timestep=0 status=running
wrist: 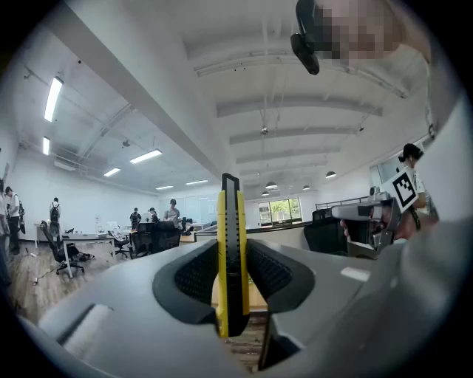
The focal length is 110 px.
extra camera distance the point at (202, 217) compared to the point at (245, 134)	2.25 m
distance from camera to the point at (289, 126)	3.40 m
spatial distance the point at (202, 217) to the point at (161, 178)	3.46 m
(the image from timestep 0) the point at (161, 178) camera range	6.01 m
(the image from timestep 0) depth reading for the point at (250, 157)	5.33 m
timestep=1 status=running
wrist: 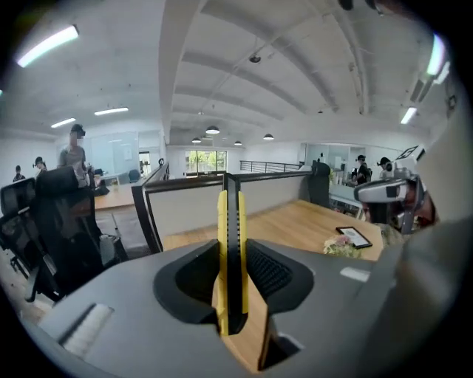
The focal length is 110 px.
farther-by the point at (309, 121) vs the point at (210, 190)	4.22 m
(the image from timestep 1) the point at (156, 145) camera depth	5.41 m
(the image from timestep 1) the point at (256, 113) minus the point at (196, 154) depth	-1.20 m
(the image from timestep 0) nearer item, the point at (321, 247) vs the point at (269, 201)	The point at (321, 247)
